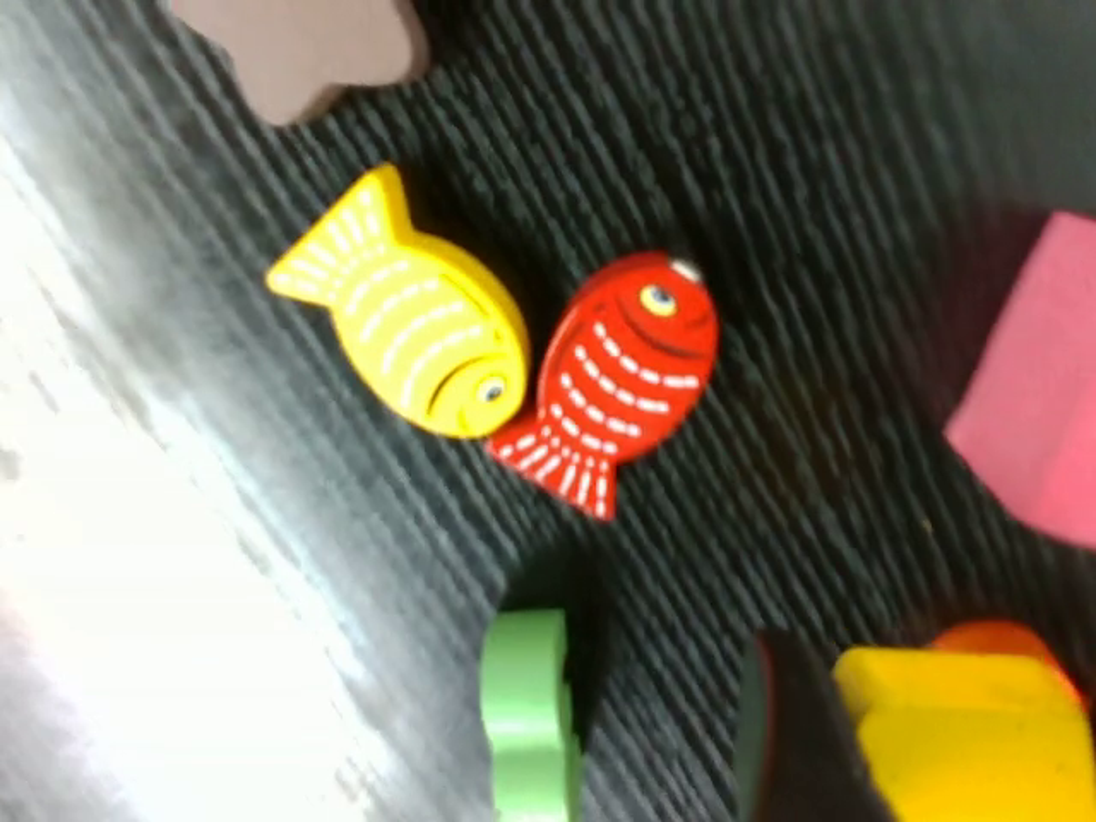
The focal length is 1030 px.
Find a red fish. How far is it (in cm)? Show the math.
Location: (622, 382)
Edges: (550, 491), (685, 265)
Size in the image = √((685 − 550)² + (491 − 265)²) = 263 px
Actual size ≈ 4.2 cm
Depth = focal length × actual size / size in the image = 1030 × 4.2 / 263 = 16.4 cm
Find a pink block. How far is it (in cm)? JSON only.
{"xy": [1038, 403], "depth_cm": 14.4}
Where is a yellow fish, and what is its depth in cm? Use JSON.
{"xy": [410, 326], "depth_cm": 15.4}
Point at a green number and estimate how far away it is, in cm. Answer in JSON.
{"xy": [530, 711], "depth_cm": 17.0}
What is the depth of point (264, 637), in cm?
19.2
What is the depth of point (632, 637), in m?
0.187
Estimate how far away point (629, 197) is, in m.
0.157
